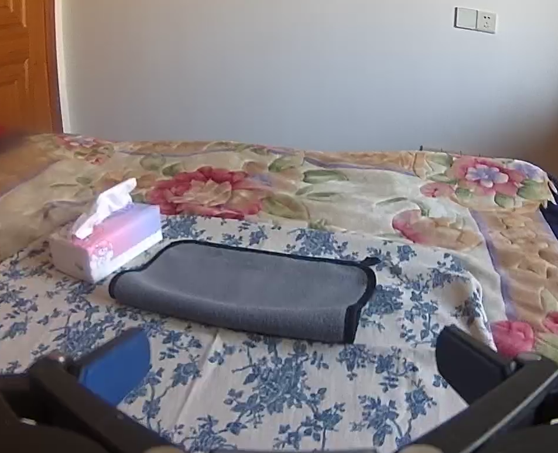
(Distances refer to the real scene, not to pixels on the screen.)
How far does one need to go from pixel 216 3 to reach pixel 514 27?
1.195 meters

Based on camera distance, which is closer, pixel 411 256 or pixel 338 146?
pixel 411 256

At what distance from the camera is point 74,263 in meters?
0.520

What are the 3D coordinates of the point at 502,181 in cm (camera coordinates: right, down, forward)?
(50.2, -10.2, 88.1)

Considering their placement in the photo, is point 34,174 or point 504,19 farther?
point 504,19

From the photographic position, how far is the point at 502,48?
1421mm

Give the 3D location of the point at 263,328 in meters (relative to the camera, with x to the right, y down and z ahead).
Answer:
(-0.016, 0.104, 0.435)

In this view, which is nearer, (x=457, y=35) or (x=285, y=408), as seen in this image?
(x=285, y=408)

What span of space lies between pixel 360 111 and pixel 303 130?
0.251 metres

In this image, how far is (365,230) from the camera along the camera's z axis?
2.323 ft

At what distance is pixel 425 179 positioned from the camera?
35.74 inches

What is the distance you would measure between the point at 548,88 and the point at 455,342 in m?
1.767

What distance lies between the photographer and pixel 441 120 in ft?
5.262

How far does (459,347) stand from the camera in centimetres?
11.1

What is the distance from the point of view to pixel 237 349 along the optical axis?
42.2 centimetres

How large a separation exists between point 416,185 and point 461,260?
0.313 m

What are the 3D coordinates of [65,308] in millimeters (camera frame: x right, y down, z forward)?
(-257, 97, 469)

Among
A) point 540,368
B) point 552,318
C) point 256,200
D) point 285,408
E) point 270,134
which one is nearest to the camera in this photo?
point 540,368

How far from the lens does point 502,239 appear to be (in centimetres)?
68.7

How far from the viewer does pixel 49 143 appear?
1.044 meters

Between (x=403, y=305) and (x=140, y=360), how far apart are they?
420mm

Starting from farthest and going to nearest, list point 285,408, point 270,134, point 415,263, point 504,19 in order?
point 270,134
point 504,19
point 415,263
point 285,408

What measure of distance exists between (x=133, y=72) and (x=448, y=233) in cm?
162.6
